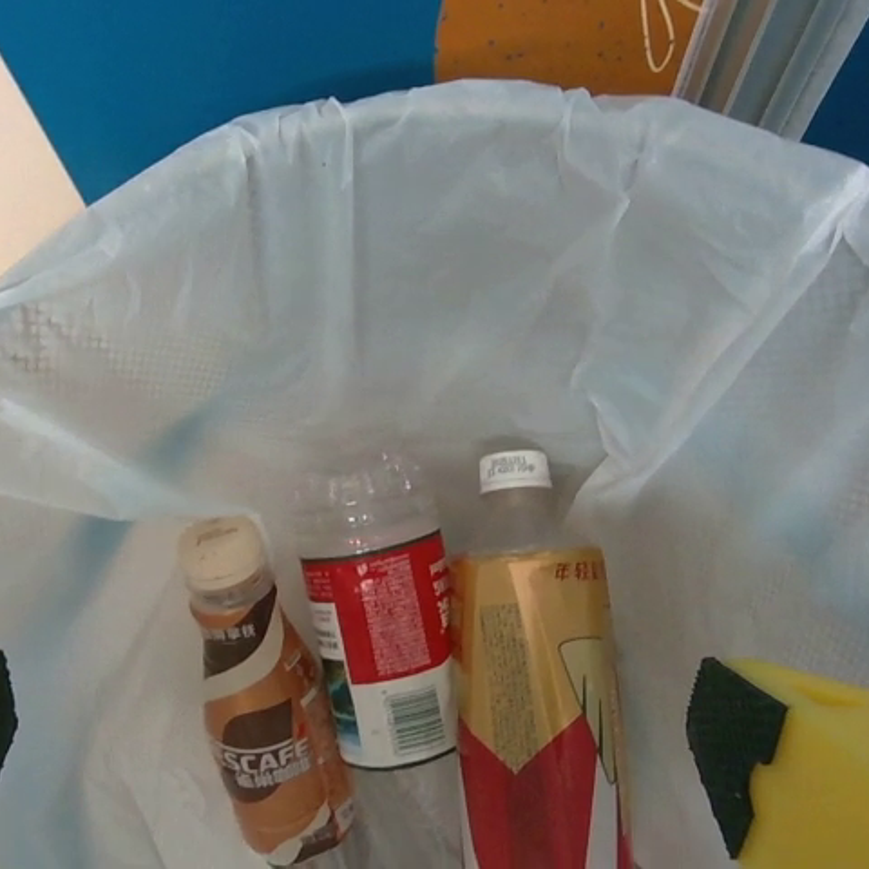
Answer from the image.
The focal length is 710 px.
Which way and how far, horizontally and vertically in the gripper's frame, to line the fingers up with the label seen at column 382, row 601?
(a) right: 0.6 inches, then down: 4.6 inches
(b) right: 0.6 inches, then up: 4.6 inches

a

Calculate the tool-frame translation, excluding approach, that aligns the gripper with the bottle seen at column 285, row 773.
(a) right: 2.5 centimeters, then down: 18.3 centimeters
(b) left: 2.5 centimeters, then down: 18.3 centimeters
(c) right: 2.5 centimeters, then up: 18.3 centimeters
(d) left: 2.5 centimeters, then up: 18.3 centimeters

b

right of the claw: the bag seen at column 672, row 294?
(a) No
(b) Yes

b

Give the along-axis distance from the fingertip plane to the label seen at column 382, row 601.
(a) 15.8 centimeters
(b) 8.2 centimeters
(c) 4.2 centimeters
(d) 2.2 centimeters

a

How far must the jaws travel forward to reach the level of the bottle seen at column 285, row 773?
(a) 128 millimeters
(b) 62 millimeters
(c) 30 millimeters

a

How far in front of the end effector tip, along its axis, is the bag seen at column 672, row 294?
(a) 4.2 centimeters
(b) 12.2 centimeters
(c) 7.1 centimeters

b

